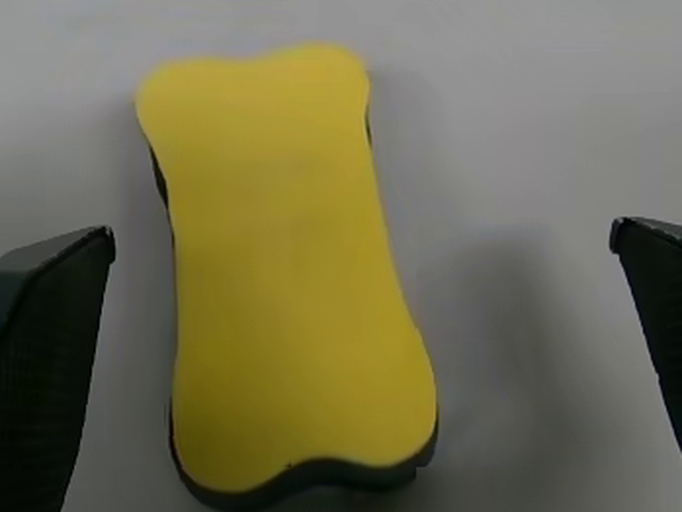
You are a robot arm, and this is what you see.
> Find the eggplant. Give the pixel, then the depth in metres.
I'd need a view that shows the eggplant, and this one doesn't.
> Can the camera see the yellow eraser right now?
yes
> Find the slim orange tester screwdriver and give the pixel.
The camera can't see the slim orange tester screwdriver from here.
